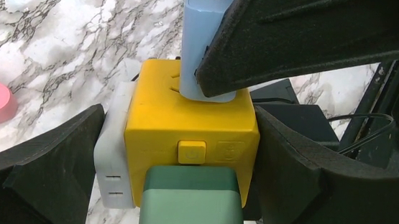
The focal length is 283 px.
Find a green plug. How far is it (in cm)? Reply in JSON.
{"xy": [190, 204], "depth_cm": 11.2}
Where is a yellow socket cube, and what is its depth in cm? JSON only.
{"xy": [190, 117], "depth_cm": 12.2}
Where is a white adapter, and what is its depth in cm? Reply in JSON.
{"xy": [113, 168], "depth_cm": 13.1}
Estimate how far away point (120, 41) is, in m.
0.33
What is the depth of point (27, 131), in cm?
27.7
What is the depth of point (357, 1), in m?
0.09
